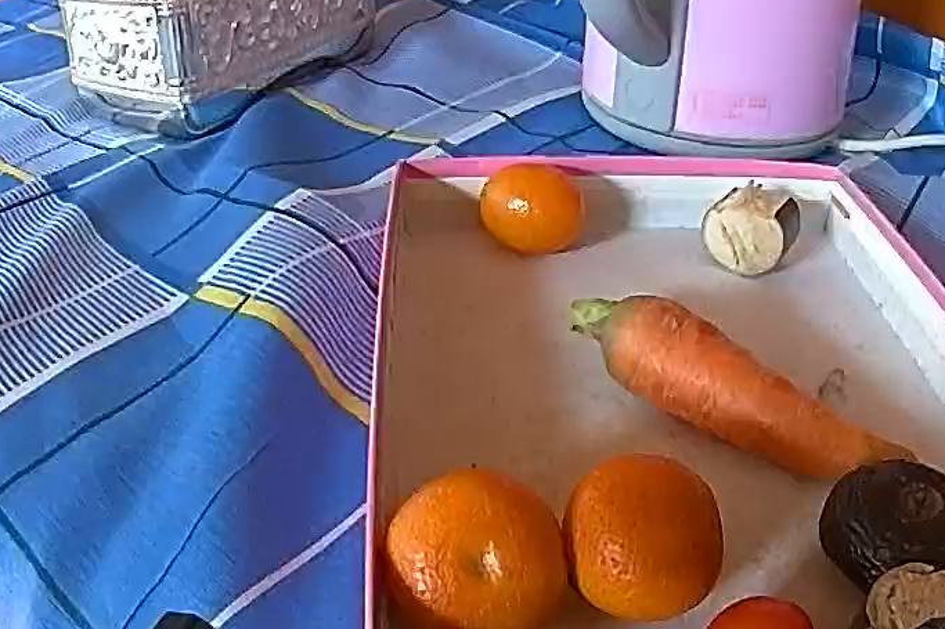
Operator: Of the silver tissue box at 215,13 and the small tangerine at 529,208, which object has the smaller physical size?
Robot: The small tangerine.
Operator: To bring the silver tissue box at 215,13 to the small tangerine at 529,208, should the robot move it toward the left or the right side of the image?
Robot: Right.
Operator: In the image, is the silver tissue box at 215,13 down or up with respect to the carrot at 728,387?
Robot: Up.
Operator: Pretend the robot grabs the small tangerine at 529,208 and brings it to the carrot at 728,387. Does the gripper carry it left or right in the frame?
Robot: Right.
